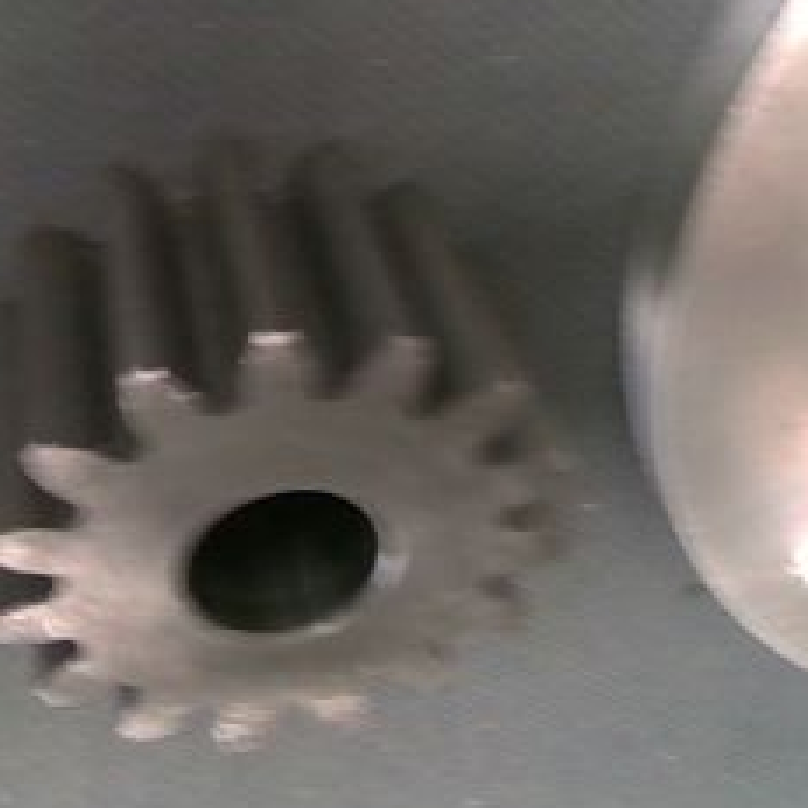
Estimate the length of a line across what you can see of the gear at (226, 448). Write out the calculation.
True size ≈ 4.1 cm
Endpoints: (106, 235), (367, 698)
Size in the image = √((367 - 106)² + (698 - 235)²) = 531 px
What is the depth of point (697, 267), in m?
0.11
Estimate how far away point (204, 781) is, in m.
0.15
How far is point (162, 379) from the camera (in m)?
0.09
